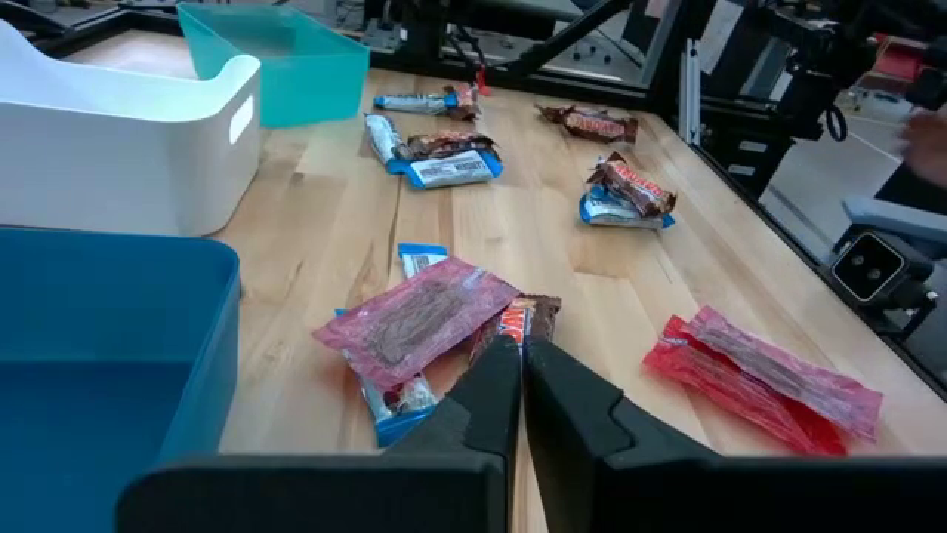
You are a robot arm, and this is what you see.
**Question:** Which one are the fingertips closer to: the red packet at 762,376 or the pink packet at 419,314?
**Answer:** pink packet

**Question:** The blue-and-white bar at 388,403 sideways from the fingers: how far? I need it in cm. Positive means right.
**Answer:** -5.2

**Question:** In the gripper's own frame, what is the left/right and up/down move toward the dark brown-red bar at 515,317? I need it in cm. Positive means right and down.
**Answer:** [1.1, 6.5]

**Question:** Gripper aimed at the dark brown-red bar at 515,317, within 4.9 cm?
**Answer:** nope

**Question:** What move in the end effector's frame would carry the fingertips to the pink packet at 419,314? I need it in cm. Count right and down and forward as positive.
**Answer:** [-4.3, 5.8, 14.5]

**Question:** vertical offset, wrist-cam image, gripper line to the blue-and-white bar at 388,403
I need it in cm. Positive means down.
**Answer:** 7.9

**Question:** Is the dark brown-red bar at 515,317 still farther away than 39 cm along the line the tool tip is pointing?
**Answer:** nope

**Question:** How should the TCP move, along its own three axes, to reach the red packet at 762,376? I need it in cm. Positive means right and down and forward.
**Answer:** [15.7, 9.9, 14.6]

